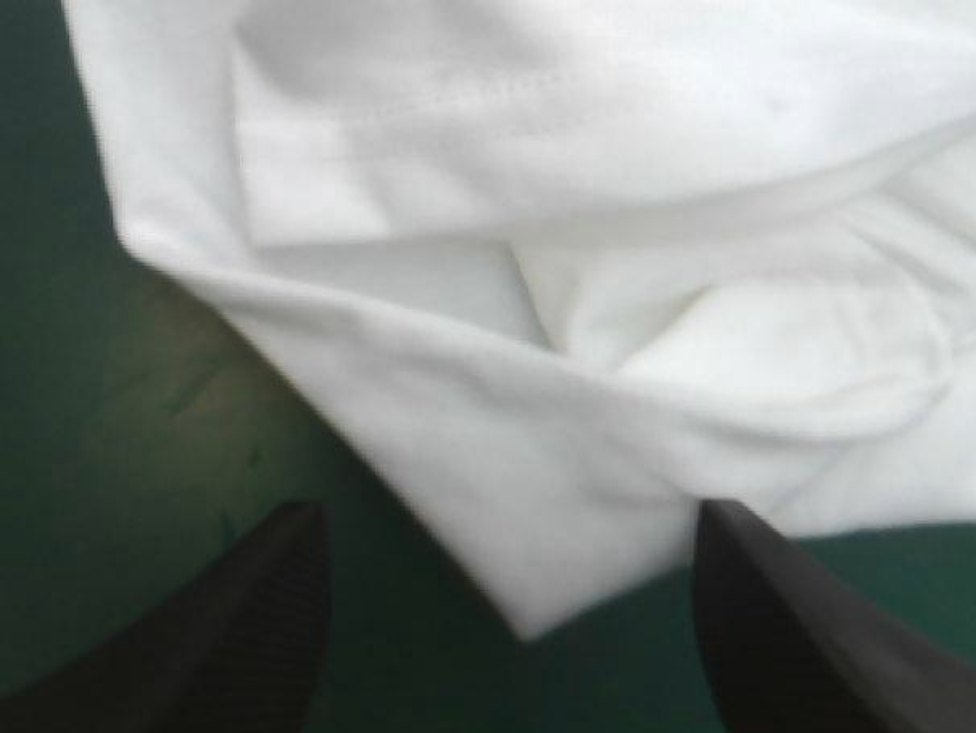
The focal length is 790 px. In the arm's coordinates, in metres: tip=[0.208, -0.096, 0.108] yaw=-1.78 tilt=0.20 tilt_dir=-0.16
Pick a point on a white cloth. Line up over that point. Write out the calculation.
White cloth: pixel (603, 265)
Going straight down, the gripper lands at: (518, 534)
Error right in the image ~ 0.015 m
Error up in the image ~ 0.042 m
Image right, in the arm's axes = (cos(yaw), sin(yaw)) = (cos(-1.78), sin(-1.78)) = (-0.208, -0.978)
Image up, in the arm's axes = (-sin(yaw), cos(yaw)) = (0.978, -0.208)
Move = error right * image right + error up * image up = 0.015 * (-0.208, -0.978) + 0.042 * (0.978, -0.208) = (0.038, -0.023) m
Goal = tip + move = (0.208, -0.096) + (0.038, -0.023) = (0.246, -0.119) m
Length of the move = sqrt(0.038**2 + (-0.023)**2) = 0.044 m
Already lined up (within 0.02 m)? 0.044 >= 0.02, so no
